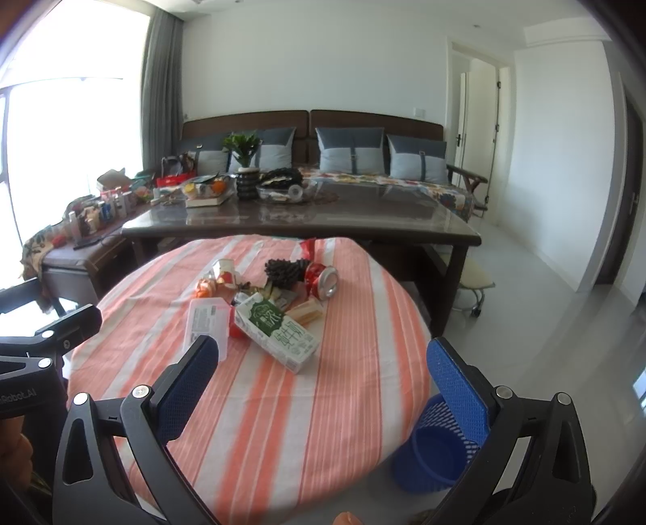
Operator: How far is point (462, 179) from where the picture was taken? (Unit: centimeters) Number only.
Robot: 204.9
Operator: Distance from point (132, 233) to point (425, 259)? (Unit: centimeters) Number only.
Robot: 119.1
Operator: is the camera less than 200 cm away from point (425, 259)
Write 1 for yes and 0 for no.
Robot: 1
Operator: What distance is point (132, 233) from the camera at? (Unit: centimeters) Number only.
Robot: 71.3
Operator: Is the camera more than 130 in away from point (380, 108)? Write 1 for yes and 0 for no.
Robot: 0
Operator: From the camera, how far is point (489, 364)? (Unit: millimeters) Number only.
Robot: 801
